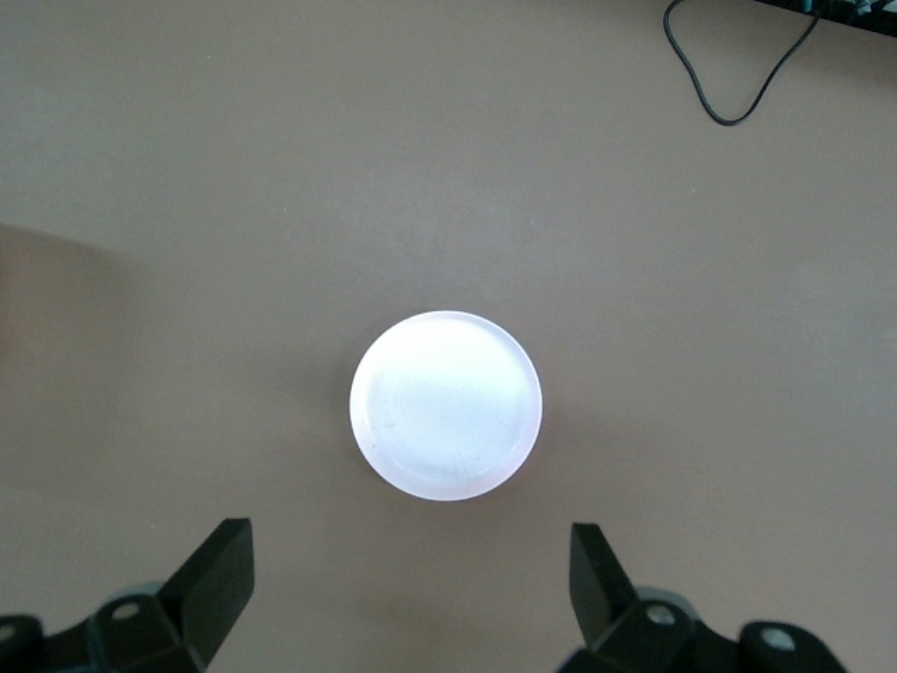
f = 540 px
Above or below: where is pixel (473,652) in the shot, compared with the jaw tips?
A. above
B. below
B. below

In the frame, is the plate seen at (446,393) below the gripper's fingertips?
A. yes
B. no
B. no

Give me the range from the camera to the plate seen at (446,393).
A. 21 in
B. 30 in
A. 21 in

